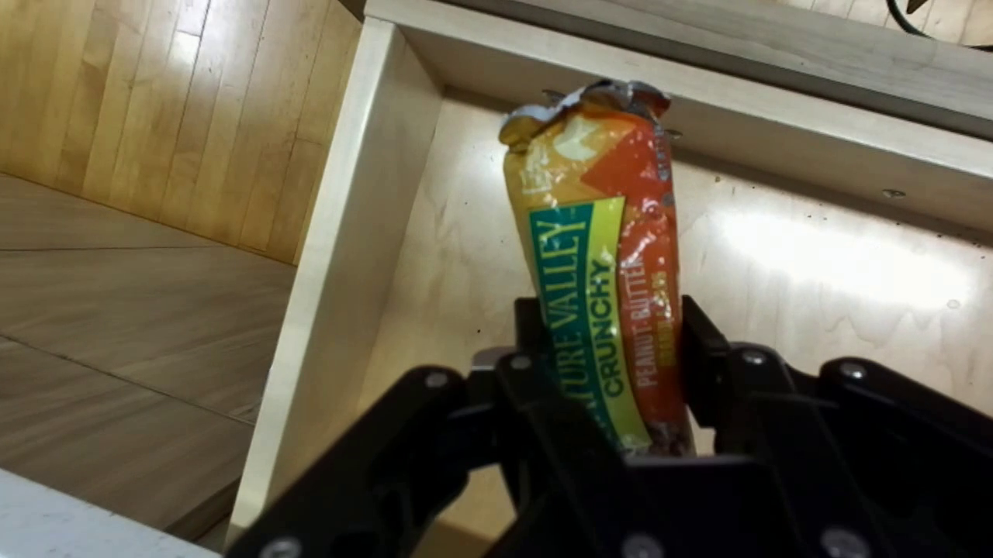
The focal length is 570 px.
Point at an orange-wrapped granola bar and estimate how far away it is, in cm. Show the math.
Location: (598, 270)
Opposite edges: (531, 275), (678, 265)
Size in pixels = sqrt((678 - 531)^2 + (275 - 265)^2) = 147 px
Physical size ≈ 3.9 cm
Distance from the camera = focal length * physical size / size in pixels = 570 * 3.9 / 147 = 15.1 cm
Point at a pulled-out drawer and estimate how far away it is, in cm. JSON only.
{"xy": [361, 217], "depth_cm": 25.0}
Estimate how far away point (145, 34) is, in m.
1.091
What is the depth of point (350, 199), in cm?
23.3
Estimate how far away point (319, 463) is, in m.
0.094
